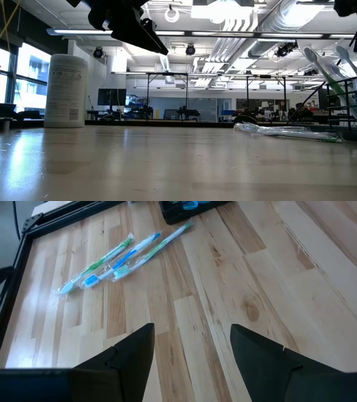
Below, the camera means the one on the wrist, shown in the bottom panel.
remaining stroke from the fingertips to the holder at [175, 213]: 0.32 meters.
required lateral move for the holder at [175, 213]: Left.
